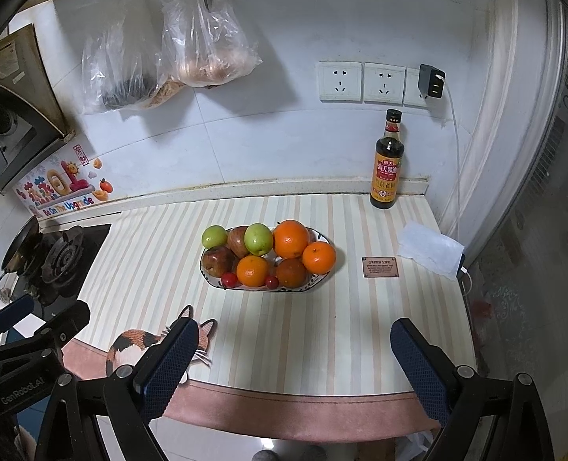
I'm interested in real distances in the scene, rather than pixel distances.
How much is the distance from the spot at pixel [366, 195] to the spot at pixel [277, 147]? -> 25.9 centimetres.
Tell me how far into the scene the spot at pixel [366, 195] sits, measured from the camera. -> 61.4 centimetres.
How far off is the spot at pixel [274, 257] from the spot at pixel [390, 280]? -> 24.4 centimetres.
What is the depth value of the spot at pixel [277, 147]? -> 56.0 centimetres.
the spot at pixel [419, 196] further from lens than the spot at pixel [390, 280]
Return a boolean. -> True
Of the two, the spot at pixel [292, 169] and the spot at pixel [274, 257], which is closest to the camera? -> The spot at pixel [274, 257].
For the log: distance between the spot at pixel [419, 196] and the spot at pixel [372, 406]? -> 52.9 centimetres.
